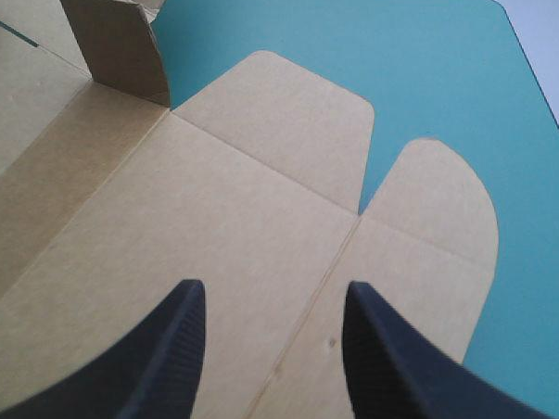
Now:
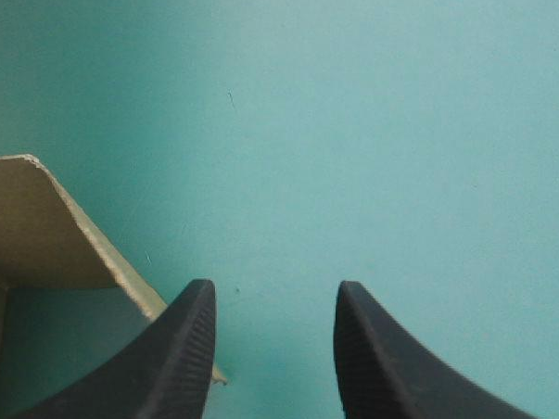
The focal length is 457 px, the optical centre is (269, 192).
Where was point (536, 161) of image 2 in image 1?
[474, 119]
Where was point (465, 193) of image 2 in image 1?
[420, 135]
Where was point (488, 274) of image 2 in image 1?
[440, 184]
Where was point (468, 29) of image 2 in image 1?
[418, 45]
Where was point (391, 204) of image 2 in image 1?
[362, 139]
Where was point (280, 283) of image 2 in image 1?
[271, 181]
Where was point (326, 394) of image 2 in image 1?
[307, 254]
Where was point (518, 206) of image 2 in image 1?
[462, 144]
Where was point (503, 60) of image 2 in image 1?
[445, 63]
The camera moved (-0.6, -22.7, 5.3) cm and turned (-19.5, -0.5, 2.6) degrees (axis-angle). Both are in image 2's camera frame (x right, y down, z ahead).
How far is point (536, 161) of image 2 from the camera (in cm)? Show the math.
Match in image 1: (474, 119)
Lens distortion: small
Corrected for the turn = (474, 119) rotated by (19.5, 0.5, -2.6) degrees = (498, -69)
Parallax in y = -69 − 161 = -230 px
Pixels from centre = -69 − 192 = -261 px
Depth = (focal length × move down − pixels from centre × move ahead) / parallax = (457 × (-22.7) − (-261) × 5.3) / (-230) = (-10373.9 − (-1383.3)) / (-230) = -8990.6 / (-230) = 39.1 cm
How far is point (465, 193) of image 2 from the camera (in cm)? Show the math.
Match in image 1: (420, 135)
Lens distortion: small
Corrected for the turn = (420, 135) rotated by (19.5, 0.5, -2.6) degrees = (435, -46)
Parallax in y = -46 − 193 = -239 px
Pixels from centre = -46 − 192 = -238 px
Depth = (focal length × move down − pixels from centre × move ahead) / parallax = (457 × (-22.7) − (-238) × 5.3) / (-239) = (-10373.9 − (-1261.4)) / (-239) = -9112.5 / (-239) = 38.1 cm
